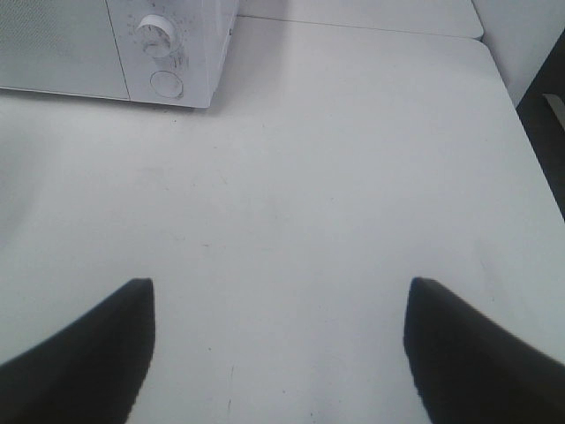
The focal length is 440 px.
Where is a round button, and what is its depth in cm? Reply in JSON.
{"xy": [165, 83], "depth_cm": 49.3}
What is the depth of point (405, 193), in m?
0.477
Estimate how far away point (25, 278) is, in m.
0.385
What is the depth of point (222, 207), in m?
0.447
